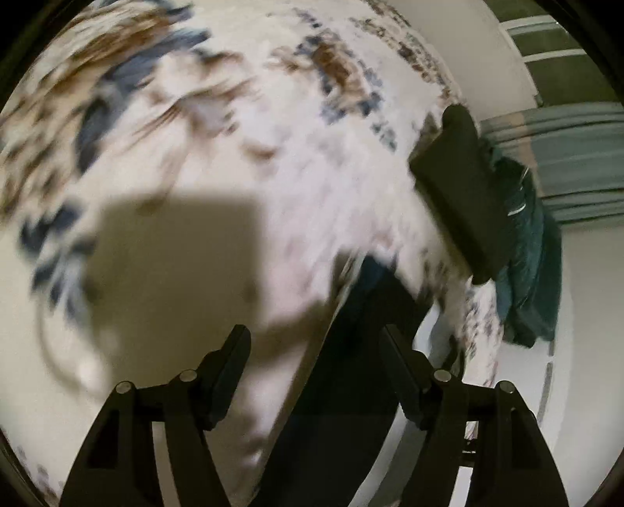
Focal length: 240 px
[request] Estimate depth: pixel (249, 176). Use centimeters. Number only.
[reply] 15.4
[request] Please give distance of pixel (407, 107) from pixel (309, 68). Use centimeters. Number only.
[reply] 22.9
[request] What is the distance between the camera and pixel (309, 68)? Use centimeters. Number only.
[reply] 19.4
